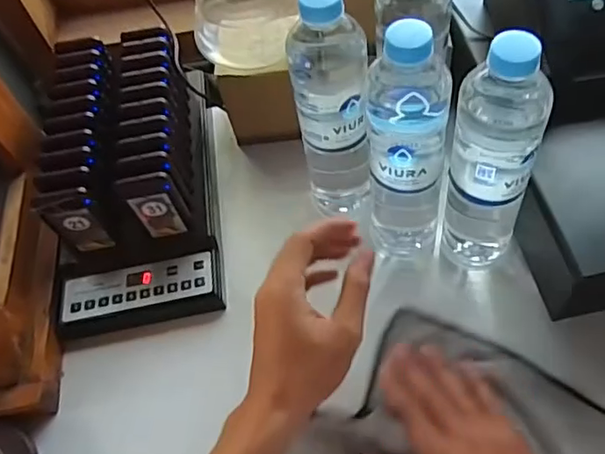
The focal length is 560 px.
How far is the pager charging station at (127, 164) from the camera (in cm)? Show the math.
Endpoints: (92, 38), (141, 326)
True size ≈ 28.0 cm
Size in pixels = √((141 - 92)² + (326 - 38)²) = 292 px
Depth = focal length × true size / size in pixels = 560 × 28.0 / 292 = 53.7 cm
